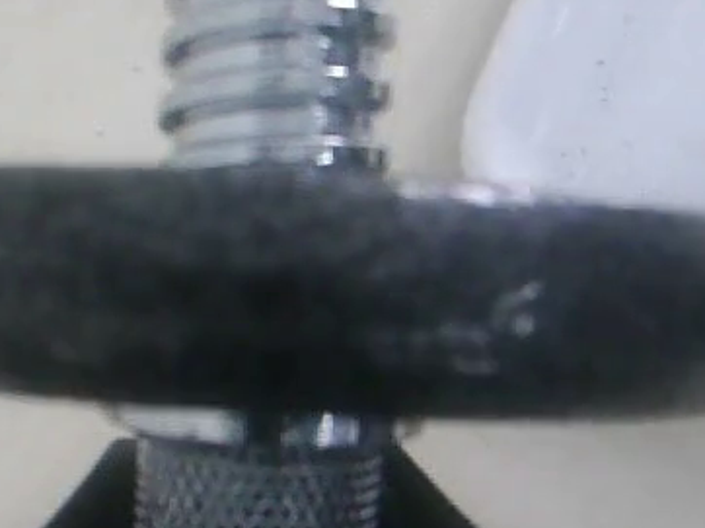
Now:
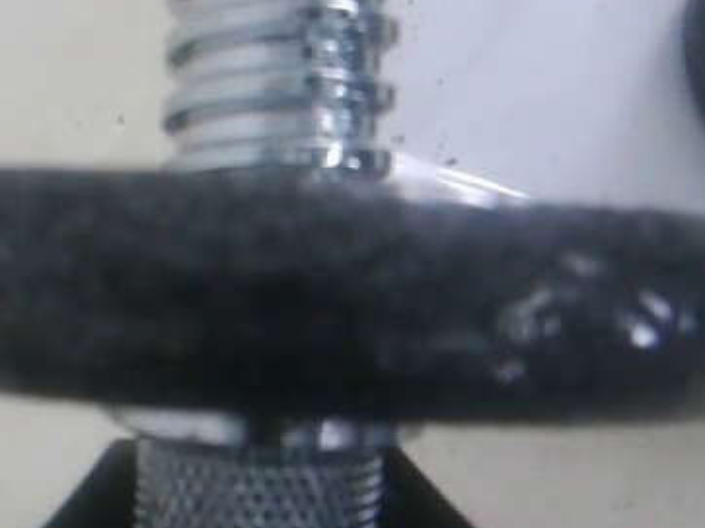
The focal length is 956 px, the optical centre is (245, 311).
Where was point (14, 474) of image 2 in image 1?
hidden
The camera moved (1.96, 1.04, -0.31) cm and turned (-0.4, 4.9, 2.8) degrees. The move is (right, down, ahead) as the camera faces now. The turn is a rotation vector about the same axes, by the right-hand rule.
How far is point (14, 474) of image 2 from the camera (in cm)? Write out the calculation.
In image 1: hidden, so can't triangulate
Depth ≈ 20.1 cm
